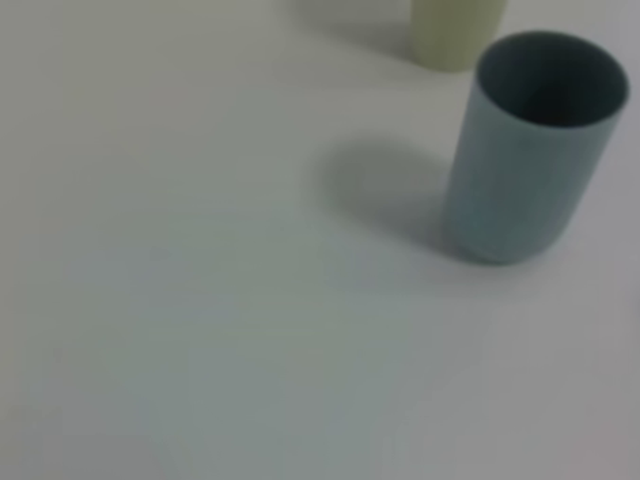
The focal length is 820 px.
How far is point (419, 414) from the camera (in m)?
0.39
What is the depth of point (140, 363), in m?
0.41
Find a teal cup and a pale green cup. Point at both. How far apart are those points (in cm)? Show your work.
Teal cup: pixel (529, 151), depth ≈ 38.6 cm
Pale green cup: pixel (454, 30), depth ≈ 52.0 cm
Offset across the image ≈ 10.3 cm
Depth offset = 52.0 - 38.6 = 13.4 cm
Total distance = √(offset across the image² + depth offset²) = √(10.3² + 13.4²) = 16.9 cm
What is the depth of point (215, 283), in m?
0.45
